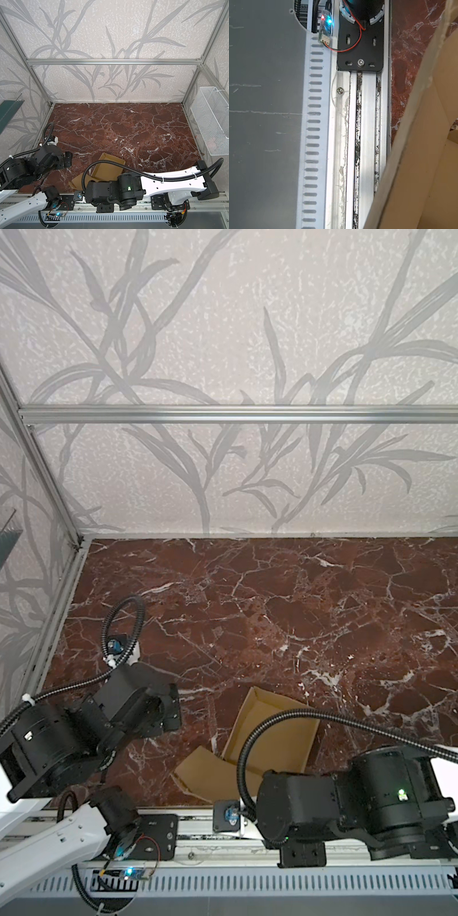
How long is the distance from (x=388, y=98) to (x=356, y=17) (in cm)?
12.3

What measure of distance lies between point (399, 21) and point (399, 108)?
134 millimetres

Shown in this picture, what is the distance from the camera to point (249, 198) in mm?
290

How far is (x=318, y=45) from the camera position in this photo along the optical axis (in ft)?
1.050

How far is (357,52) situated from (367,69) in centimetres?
2.9

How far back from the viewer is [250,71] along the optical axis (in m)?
0.314

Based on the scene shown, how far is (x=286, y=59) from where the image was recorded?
0.317 metres

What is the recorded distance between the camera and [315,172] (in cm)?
29.5

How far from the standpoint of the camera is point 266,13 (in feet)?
1.073

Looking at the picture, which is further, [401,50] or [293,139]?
[401,50]

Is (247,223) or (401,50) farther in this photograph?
(401,50)

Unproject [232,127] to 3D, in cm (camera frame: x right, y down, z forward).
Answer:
(-16.0, 1.9, 30.3)

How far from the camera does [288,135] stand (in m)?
0.302

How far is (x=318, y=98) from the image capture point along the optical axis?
1.012ft

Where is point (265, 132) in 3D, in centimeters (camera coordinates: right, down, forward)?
(-11.3, 2.5, 30.2)

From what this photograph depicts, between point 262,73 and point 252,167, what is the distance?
0.130m

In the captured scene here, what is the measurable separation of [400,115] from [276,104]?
18.7cm

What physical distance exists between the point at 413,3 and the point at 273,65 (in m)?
0.243

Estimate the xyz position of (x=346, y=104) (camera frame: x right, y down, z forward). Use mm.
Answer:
(5, -13, 309)

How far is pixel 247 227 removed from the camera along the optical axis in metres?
0.285
